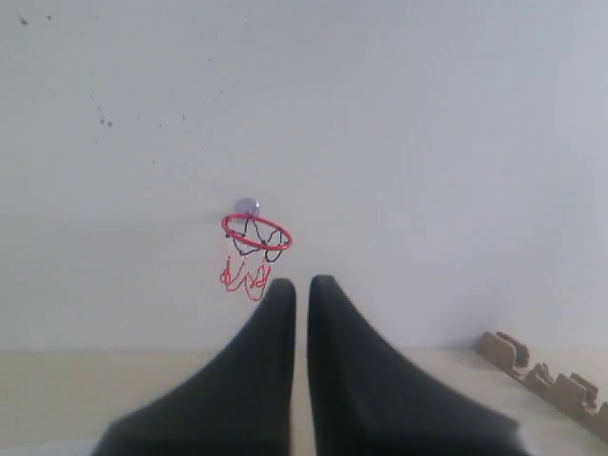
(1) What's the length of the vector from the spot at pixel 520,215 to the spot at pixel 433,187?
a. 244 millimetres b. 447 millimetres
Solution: a
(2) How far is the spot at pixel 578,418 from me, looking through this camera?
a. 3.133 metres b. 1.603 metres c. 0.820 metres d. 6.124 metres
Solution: c
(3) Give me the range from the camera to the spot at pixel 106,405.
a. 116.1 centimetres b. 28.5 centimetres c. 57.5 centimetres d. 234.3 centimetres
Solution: c
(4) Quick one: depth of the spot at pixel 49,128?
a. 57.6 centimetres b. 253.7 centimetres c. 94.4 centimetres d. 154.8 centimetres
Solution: a
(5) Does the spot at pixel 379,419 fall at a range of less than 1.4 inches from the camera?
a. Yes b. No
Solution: b
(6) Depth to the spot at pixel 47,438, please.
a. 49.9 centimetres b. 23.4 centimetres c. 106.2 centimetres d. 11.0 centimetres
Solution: a
